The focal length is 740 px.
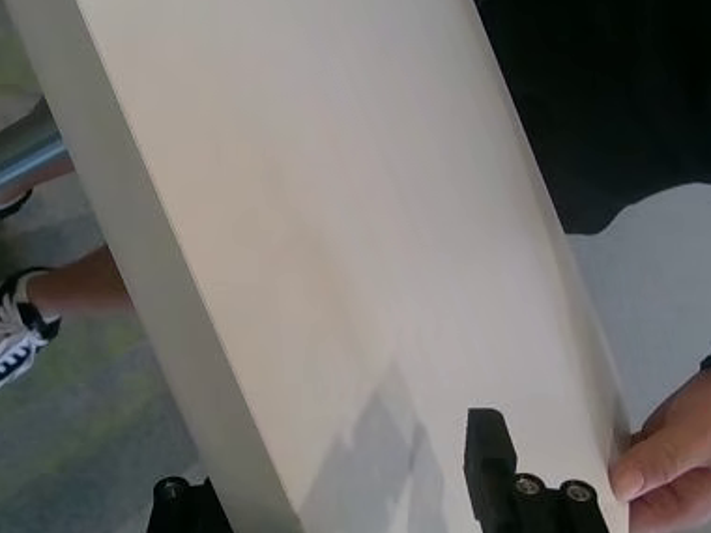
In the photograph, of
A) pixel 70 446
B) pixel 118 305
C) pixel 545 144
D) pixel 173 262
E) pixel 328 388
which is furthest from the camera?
pixel 70 446

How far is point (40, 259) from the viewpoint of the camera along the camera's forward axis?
1079 mm

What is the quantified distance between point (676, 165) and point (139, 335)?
914mm

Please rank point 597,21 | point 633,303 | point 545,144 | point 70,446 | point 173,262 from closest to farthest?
point 173,262 < point 597,21 < point 545,144 < point 70,446 < point 633,303

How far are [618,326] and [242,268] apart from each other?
133.0 cm

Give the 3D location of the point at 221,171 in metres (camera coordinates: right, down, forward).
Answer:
(-0.027, -0.019, 0.144)

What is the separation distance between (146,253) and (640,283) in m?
1.319

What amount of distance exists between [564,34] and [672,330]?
0.973 metres

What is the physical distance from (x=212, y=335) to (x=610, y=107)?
17.74 inches

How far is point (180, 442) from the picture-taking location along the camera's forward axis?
123.4 centimetres

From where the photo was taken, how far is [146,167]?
0.407 ft

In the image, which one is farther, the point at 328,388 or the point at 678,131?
the point at 678,131

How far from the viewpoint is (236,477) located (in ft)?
0.443

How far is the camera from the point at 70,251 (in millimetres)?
1132

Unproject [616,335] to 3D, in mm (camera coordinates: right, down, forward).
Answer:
(475, 125, 1378)

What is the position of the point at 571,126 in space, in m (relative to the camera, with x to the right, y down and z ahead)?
(0.155, -0.101, 0.535)

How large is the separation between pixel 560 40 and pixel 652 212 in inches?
34.37

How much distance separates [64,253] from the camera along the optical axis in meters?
1.119

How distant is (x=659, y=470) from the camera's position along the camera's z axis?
1.284 feet

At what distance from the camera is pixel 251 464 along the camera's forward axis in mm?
134

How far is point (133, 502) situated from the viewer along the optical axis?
3.653 feet

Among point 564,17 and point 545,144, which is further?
point 545,144

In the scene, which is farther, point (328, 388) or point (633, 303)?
point (633, 303)
